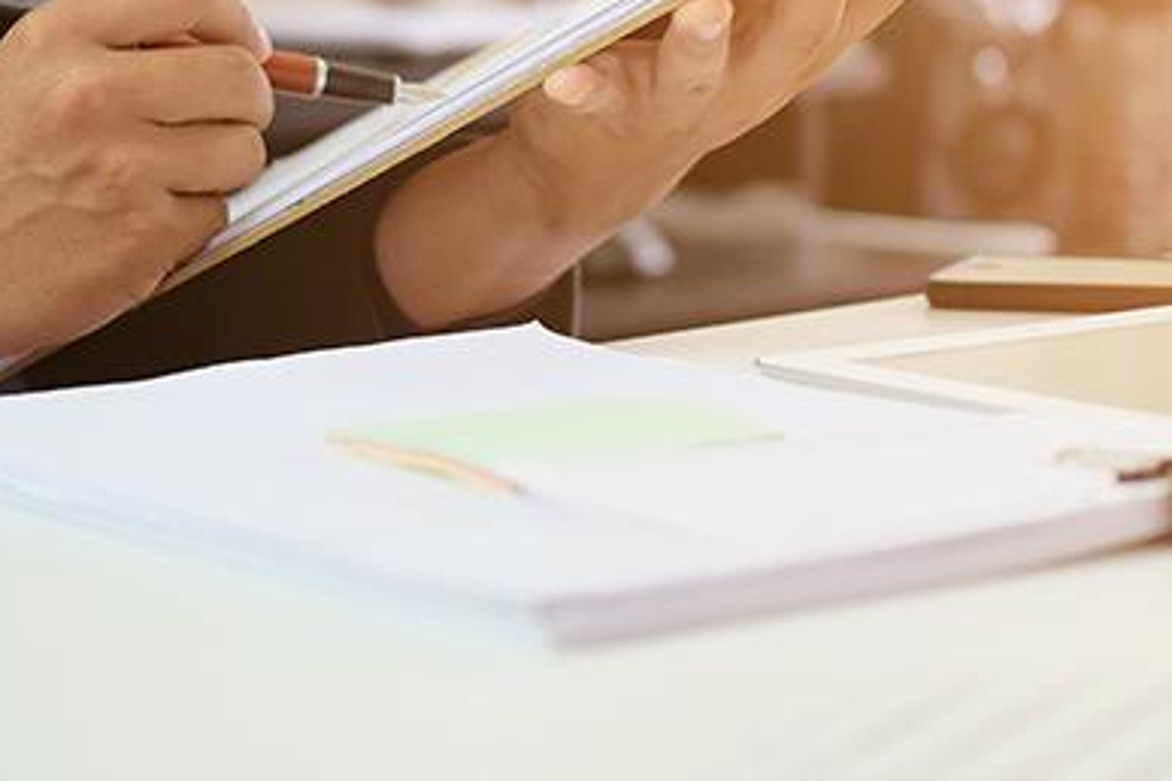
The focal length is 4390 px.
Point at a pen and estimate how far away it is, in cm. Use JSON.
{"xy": [283, 68], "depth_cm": 113.8}
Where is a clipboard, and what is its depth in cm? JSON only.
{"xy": [561, 37], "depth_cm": 102.0}
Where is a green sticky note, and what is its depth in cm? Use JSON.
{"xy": [558, 431], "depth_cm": 86.9}
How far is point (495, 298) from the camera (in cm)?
126.8
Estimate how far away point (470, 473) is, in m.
0.833
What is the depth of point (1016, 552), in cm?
82.1
